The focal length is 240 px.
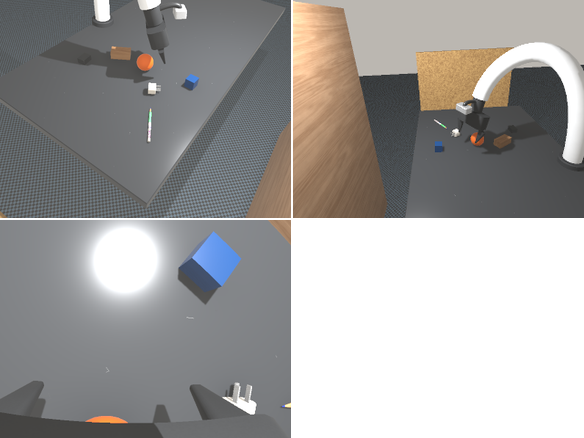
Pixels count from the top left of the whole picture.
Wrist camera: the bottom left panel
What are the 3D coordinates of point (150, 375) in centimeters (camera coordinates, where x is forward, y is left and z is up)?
(19.6, -0.4, -3.9)

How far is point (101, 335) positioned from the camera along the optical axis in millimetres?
188

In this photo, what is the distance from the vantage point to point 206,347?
20.5 centimetres

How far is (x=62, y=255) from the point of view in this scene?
0.18m

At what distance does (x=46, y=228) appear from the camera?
0.18 meters

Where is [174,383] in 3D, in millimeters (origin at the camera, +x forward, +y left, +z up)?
(200, -25, -46)

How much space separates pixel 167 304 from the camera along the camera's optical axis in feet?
0.65

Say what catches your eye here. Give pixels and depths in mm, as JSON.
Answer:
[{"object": "block", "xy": [210, 263], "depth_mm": 172}]

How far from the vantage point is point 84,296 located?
0.607ft

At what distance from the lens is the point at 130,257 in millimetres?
192

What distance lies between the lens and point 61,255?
0.18 m
